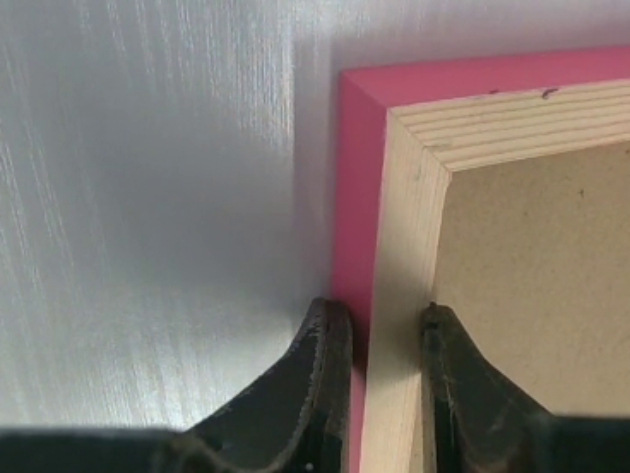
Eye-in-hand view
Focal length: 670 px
Which one is more distant from the lens: the surface at <398, 144> or the surface at <588, 355>? -> the surface at <588, 355>
Which one is more distant from the lens: the surface at <437, 119> or the surface at <240, 266>? -> the surface at <240, 266>
Which one is more distant from the lens: the surface at <548, 208> or the surface at <23, 293>? -> the surface at <548, 208>
Estimate how far from the lens the surface at <226, 112> is. [meters] -> 0.118m
How far apart, point to point, are the surface at <23, 293> and the surface at <437, 119>? [meters] -> 0.076m
So how far is the surface at <588, 355> from the surface at <548, 208>? [meters] -> 0.062m
